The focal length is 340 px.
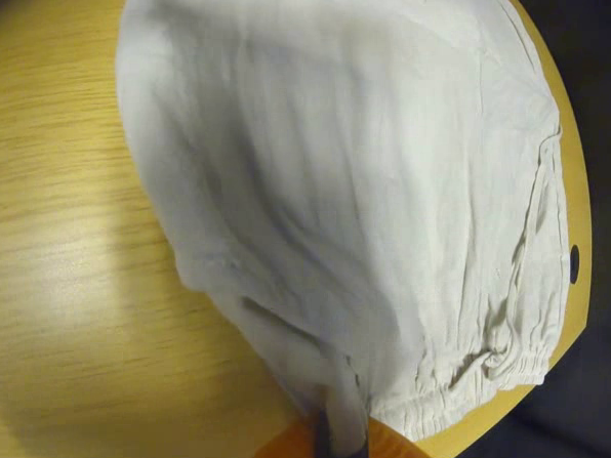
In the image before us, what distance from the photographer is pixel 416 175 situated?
14.8 centimetres

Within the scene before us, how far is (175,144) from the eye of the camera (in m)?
0.10

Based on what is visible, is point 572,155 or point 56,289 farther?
point 572,155

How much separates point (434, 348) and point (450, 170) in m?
0.11

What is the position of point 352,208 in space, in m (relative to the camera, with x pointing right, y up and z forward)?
(0.018, 0.009, 0.130)

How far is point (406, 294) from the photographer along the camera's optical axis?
0.14 metres

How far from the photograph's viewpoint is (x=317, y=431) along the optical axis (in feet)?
0.33

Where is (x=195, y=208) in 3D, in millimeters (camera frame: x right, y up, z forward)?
(-36, 8, 104)

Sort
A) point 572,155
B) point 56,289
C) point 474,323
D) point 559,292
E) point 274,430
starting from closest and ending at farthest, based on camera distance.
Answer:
1. point 56,289
2. point 274,430
3. point 474,323
4. point 559,292
5. point 572,155

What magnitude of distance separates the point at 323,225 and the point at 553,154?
0.963ft

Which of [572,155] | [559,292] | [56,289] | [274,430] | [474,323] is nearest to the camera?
[56,289]

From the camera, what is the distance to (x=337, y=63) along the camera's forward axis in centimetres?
12.8

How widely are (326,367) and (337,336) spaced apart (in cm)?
1.5

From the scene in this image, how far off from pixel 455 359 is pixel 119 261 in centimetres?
17.3

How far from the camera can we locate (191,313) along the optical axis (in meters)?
0.11

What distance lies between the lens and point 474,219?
0.17m

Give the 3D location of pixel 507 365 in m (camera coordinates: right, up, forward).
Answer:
(0.135, -0.099, 0.170)

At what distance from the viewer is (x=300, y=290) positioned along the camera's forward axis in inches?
4.63

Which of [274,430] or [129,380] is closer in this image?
[129,380]

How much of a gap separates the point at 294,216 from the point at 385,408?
0.368ft

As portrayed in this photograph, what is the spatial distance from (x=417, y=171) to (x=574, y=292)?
0.37 m

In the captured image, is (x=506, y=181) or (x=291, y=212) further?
(x=506, y=181)

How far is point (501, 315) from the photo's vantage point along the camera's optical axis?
0.17 m
